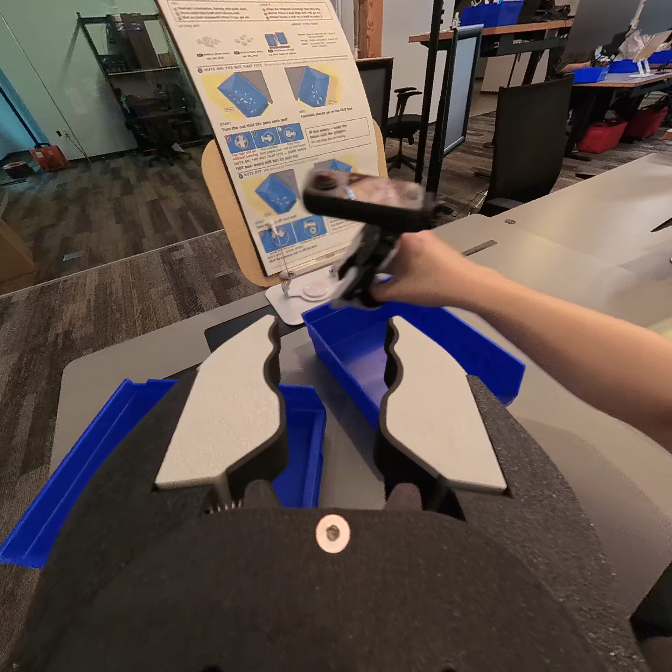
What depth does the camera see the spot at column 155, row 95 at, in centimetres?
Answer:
460 centimetres
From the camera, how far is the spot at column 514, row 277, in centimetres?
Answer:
70 centimetres
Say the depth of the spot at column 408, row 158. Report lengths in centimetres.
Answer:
335 centimetres
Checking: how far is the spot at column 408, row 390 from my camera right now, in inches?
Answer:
3 inches
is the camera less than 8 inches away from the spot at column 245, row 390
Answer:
yes
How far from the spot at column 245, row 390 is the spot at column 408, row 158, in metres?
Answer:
4.00 metres
